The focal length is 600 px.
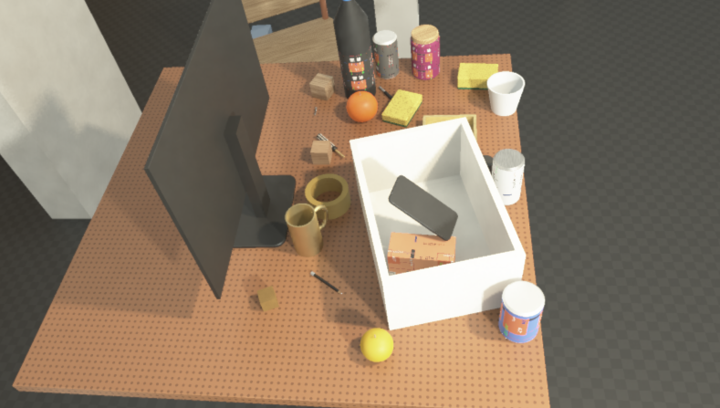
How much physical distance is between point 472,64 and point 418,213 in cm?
62.3

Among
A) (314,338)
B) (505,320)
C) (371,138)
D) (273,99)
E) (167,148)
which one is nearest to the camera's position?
(167,148)

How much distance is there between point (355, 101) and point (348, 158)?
152 millimetres

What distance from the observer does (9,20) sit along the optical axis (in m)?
2.239

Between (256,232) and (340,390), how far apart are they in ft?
1.422

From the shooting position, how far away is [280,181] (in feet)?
4.854

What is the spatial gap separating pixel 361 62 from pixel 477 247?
0.584 m

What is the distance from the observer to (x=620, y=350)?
6.835 ft

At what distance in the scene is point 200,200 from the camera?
108.0 cm

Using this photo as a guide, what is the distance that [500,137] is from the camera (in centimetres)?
150.6

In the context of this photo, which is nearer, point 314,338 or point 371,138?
point 314,338

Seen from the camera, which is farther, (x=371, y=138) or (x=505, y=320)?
(x=371, y=138)

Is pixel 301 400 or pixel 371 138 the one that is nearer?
pixel 301 400

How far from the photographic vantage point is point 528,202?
8.352ft

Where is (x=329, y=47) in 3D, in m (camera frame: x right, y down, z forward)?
(-0.133, -0.687, 2.637)

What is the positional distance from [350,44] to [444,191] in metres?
0.444

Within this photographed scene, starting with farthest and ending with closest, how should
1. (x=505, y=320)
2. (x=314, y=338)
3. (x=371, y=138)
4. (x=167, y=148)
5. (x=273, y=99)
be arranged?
(x=273, y=99), (x=371, y=138), (x=314, y=338), (x=505, y=320), (x=167, y=148)

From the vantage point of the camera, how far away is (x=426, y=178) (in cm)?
142.8

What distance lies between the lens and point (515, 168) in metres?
1.274

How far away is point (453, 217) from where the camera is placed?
1245mm

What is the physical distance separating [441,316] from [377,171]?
0.375 m

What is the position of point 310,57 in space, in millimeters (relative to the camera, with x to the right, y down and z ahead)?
(-215, -636, 2605)

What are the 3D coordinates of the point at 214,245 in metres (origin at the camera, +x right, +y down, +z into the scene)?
(-0.279, 0.080, 1.146)
